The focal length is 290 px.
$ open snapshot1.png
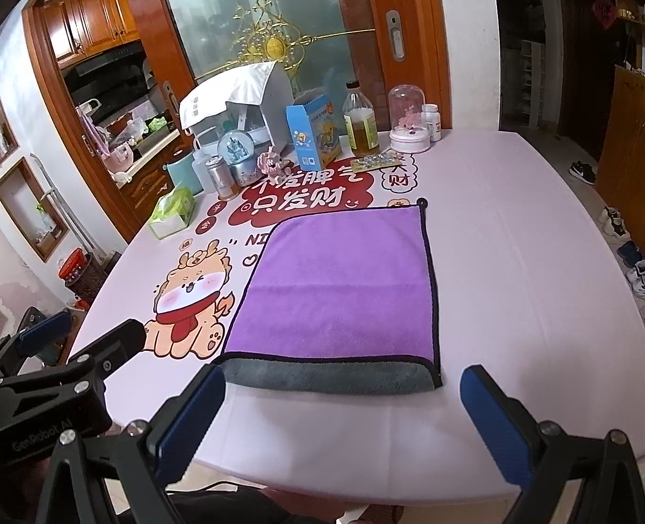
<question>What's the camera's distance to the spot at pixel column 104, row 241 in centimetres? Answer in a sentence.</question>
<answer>I'd say 145.7 cm.</answer>
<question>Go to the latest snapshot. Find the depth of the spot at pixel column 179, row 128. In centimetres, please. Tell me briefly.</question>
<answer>Close to 92.1 cm.</answer>
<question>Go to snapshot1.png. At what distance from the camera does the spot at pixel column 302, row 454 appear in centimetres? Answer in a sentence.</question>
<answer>The depth is 26.4 cm.</answer>
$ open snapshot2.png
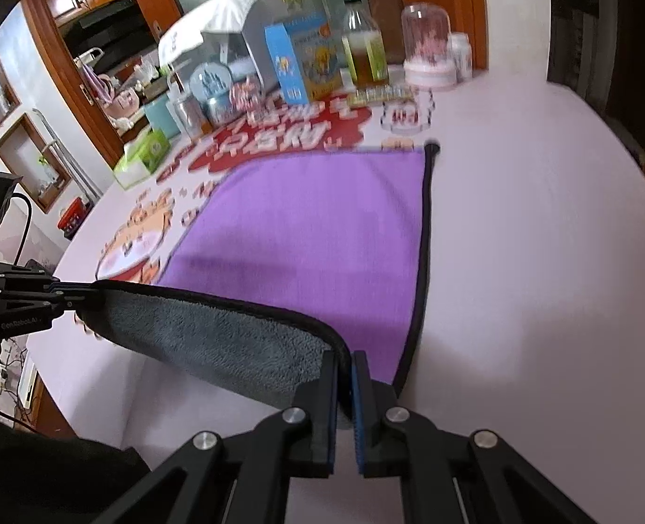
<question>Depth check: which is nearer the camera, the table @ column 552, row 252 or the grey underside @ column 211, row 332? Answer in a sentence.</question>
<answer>The grey underside sits closer.</answer>
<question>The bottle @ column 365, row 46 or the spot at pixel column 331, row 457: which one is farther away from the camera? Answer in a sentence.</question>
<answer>The more distant is the bottle @ column 365, row 46.</answer>
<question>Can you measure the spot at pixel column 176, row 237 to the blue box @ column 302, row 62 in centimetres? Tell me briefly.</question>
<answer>Around 37.0 cm, point to point.</answer>
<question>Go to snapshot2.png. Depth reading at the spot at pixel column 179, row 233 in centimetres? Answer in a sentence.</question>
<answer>It's about 35.5 cm away.</answer>
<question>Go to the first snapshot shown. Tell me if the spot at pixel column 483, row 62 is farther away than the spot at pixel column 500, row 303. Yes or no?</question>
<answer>yes</answer>
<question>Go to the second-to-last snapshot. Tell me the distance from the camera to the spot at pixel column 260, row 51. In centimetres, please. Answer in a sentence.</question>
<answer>I'd say 69.3 cm.</answer>
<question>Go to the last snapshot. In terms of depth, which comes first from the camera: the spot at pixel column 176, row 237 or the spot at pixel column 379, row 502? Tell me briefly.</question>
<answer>The spot at pixel column 379, row 502, I think.</answer>
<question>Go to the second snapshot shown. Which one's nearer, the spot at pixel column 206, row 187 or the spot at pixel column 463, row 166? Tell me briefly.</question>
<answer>The spot at pixel column 463, row 166, it seems.</answer>
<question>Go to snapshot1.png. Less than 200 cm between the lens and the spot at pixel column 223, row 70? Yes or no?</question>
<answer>yes</answer>
